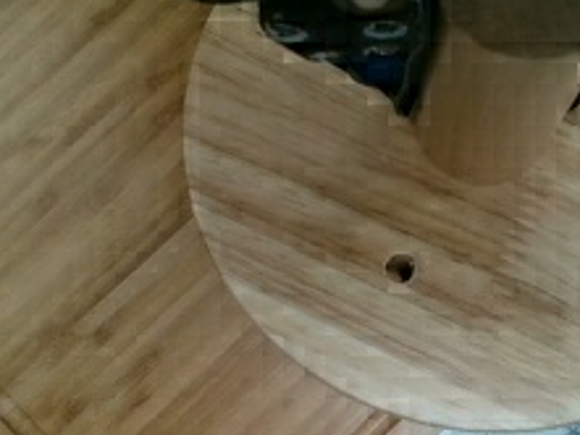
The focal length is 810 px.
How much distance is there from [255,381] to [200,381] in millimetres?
23

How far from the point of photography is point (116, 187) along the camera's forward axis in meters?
0.348

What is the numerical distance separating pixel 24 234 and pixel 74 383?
0.219 ft

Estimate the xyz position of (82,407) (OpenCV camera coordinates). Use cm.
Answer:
(-8.6, 7.9, 33.7)

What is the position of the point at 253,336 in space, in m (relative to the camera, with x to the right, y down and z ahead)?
(-0.015, 0.049, 0.334)

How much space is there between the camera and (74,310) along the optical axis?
343 mm

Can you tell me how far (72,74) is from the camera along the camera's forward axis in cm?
35.7

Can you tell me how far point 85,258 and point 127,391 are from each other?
0.193ft

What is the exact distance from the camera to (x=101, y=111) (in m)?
0.353

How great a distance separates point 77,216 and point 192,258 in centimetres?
5.3

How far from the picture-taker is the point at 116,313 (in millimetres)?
341

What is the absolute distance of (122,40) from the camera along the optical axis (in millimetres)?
356

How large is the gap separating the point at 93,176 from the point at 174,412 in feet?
0.346

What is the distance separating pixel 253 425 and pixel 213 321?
0.046 meters

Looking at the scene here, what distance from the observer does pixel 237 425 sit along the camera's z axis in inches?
12.99

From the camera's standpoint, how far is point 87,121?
1.159 ft

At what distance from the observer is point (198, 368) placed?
0.335 m

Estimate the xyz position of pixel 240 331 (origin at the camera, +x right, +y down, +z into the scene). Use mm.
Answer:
(-21, 47, 335)
